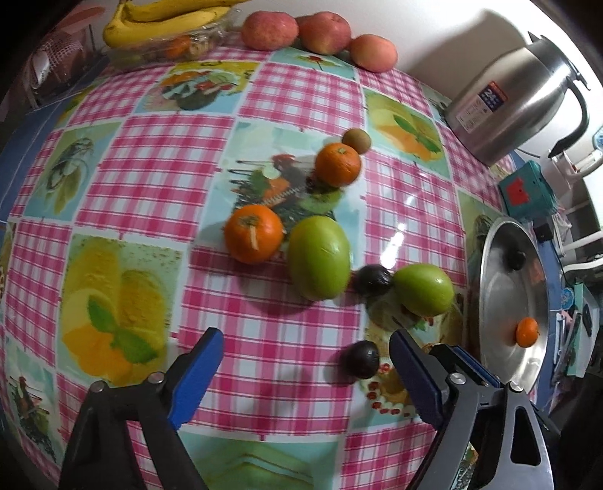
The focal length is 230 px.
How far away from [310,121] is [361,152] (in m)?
0.06

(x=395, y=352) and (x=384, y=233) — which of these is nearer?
(x=395, y=352)

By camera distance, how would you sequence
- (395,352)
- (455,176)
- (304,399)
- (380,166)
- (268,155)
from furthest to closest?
1. (455,176)
2. (380,166)
3. (268,155)
4. (304,399)
5. (395,352)

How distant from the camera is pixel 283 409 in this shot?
132 mm

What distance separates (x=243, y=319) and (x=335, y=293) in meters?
0.06

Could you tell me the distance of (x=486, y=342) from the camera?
0.610 feet

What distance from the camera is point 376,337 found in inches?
6.26

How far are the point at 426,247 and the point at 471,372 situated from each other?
0.393ft

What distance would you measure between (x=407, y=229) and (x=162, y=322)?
0.20 metres

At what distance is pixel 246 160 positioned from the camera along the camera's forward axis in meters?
0.17

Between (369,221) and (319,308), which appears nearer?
(319,308)

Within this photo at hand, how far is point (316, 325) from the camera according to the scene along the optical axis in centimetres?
15.1

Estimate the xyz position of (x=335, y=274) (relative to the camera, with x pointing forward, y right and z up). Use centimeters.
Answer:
(12.7, 1.7, -0.5)

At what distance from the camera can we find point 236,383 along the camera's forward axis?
0.13m

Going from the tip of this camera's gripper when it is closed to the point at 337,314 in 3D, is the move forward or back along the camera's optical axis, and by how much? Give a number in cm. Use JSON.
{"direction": "forward", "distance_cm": 2.6}

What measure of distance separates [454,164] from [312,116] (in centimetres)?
18.7

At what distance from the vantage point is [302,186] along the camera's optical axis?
0.562ft

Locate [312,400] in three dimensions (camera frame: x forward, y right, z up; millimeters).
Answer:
(138, 5, -92)

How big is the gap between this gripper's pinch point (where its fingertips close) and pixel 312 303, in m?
0.03

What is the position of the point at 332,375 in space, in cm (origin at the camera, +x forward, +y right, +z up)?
(14.5, 1.8, -7.5)

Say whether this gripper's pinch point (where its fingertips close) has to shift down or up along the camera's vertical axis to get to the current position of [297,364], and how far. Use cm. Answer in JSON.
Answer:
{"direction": "down", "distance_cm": 3.0}

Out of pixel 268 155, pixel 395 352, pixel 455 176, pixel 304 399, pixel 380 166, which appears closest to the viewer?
pixel 395 352

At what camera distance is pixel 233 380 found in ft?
0.43

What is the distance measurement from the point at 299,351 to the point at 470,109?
1.238 feet

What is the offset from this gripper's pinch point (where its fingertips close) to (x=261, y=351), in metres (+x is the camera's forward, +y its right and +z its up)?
(0.008, -0.028, -0.020)

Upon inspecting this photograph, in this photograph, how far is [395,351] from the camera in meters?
0.10
